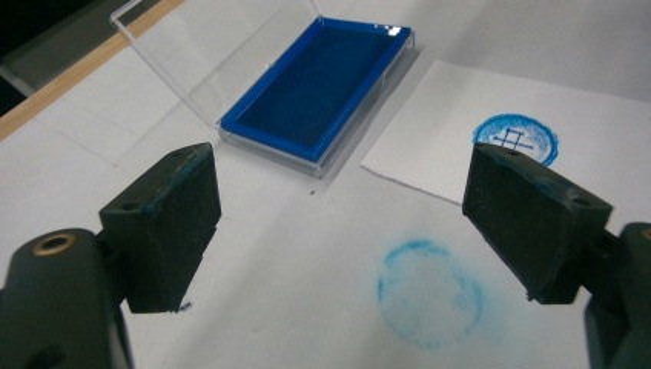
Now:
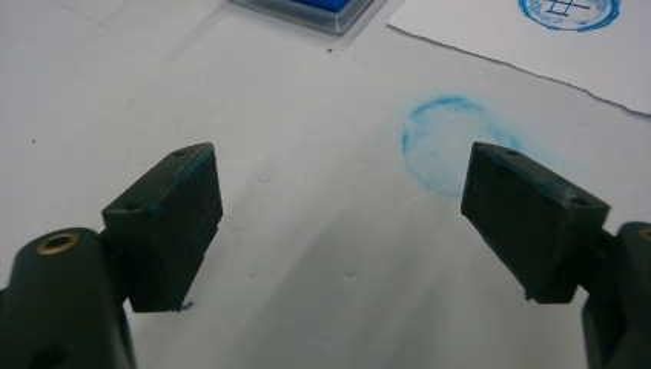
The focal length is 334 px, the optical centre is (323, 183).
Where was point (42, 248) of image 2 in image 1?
on the gripper
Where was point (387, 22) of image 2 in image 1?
[361, 163]
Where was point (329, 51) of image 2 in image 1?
[311, 193]
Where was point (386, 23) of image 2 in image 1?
[360, 164]
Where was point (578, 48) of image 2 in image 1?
hidden
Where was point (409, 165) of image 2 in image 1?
[384, 314]
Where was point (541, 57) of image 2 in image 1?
hidden
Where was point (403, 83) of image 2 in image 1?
[376, 227]
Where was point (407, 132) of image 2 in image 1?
[382, 279]
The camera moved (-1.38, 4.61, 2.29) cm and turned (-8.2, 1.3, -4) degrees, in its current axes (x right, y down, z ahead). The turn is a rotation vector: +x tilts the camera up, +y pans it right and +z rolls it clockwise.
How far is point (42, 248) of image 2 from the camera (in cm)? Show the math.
Same point in image 1: it moves with the camera, so can't triangulate
Depth ≈ 6.4 cm
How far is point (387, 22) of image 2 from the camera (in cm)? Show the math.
Same point in image 1: (361, 163)
Lens distortion: small
Corrected for the turn = (361, 163) rotated by (8.2, -1.3, 4) degrees = (357, 117)
Shift in y = 117 - 22 = 95 px
Pixels from centre = 117 - 183 = -66 px
Depth = (focal length * move down - pixels from centre * move ahead) / shift = (334 * 4.61 - (-66) * 2.29) / 95 = (1539.74 - (-151.14)) / 95 = 1690.88 / 95 = 17.8 cm
